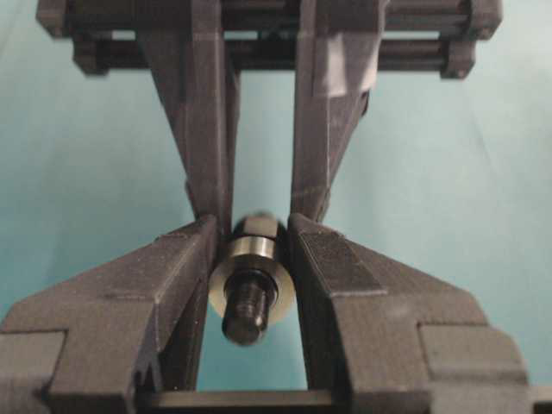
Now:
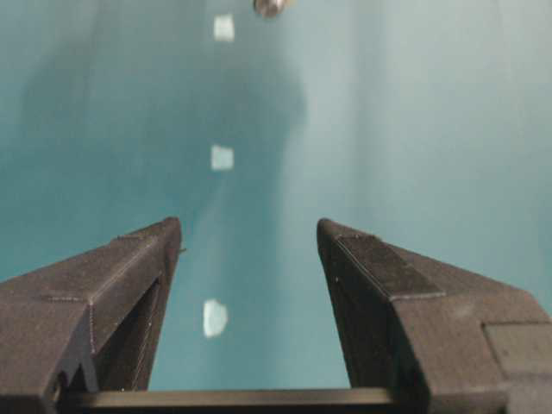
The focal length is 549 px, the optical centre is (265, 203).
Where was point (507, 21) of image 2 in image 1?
[537, 232]
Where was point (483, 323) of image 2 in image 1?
on the gripper
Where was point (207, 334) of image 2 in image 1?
out of view
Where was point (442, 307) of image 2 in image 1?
on the gripper
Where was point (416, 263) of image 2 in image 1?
on the gripper
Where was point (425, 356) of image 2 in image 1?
on the gripper
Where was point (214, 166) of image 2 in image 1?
out of view
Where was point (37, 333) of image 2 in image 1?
on the gripper
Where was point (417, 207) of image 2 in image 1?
out of view
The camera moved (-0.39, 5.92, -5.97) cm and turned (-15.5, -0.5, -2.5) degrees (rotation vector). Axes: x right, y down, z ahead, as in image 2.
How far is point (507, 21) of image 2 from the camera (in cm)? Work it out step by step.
Match in image 1: (537, 232)
Lens distortion: small
With the camera's turn undone = (537, 232) rotated by (15.5, 0.5, 2.5) degrees = (550, 94)
Shift in y = 94 - 21 = 73 px
Pixels from centre = 94 - 203 = -109 px
Depth = (focal length × move down - pixels from centre × move ahead) / shift = (549 × 5.92 - (-109) × (-5.97)) / 73 = (3250.08 - 650.73) / 73 = 2599.35 / 73 = 35.6 cm
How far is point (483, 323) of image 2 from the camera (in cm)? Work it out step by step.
Match in image 1: it moves with the camera, so can't triangulate
Depth ≈ 7.8 cm
